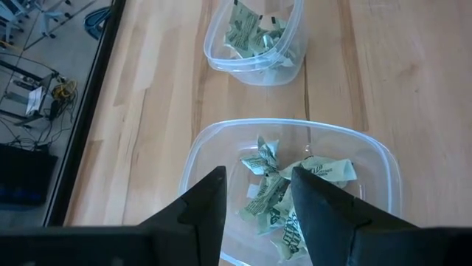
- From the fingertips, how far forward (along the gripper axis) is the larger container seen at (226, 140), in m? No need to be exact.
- Around 0.13m forward.
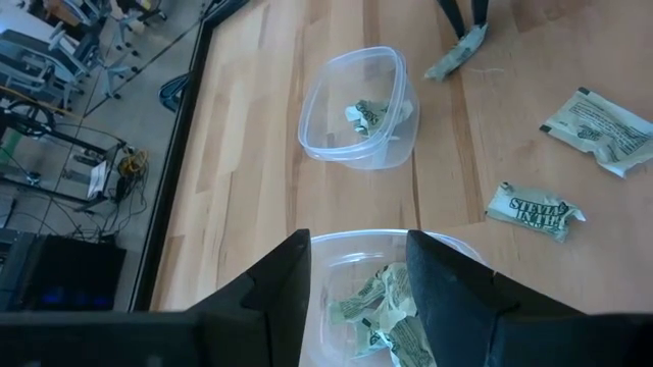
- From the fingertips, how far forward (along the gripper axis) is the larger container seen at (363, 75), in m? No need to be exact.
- Around 0.24m forward.
